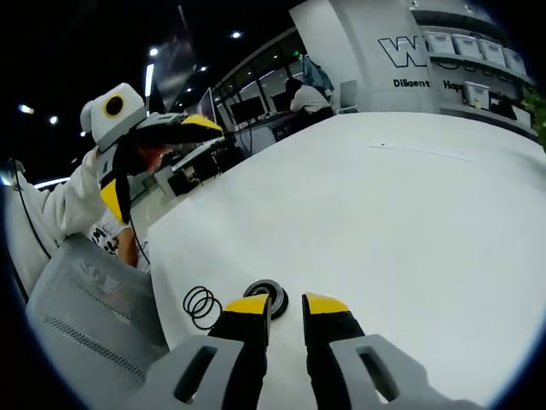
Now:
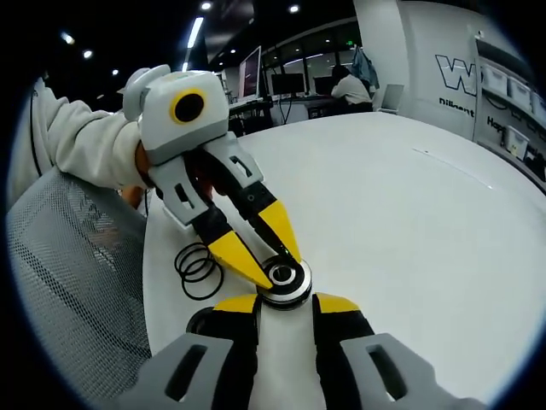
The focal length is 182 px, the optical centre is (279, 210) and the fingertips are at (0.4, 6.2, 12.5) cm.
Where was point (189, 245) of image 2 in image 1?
[192, 289]
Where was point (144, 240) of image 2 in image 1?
[153, 292]
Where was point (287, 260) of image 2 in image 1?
[266, 283]
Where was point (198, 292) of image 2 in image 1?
[206, 324]
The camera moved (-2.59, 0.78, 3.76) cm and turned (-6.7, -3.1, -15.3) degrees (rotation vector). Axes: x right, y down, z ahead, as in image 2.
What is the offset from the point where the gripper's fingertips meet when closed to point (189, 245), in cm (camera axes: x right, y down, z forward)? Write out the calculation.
Match in image 1: (192, 289)
Lens distortion: too large to triangulate
Estimated depth ≈ 18.7 cm
Right of the camera ≈ -10.3 cm
Down from the camera ≈ 4.0 cm
Offset = (right, down, depth) − fingertips = (-10.3, 4.0, 18.7) − (0.4, 6.2, 12.5) = (-10.7, -2.2, 6.2) cm
Between the fingers? no
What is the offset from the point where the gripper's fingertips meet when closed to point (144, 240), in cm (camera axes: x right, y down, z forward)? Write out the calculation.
Match in image 1: (153, 292)
Lens distortion: too large to triangulate
Estimated depth ≈ 20.8 cm
Right of the camera ≈ -19.7 cm
Down from the camera ≈ 4.4 cm
Offset = (right, down, depth) − fingertips = (-19.7, 4.4, 20.8) − (0.4, 6.2, 12.5) = (-20.1, -1.8, 8.3) cm
Between the fingers? no
